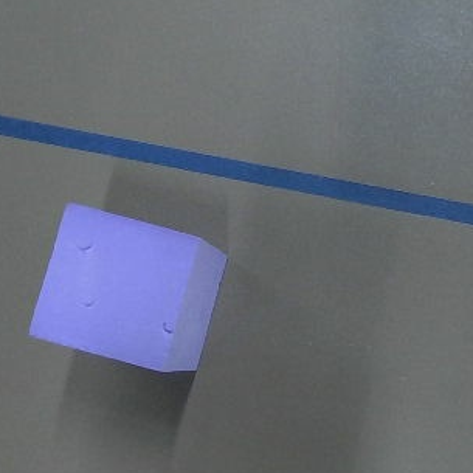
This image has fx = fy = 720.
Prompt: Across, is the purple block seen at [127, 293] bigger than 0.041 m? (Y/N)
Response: Y

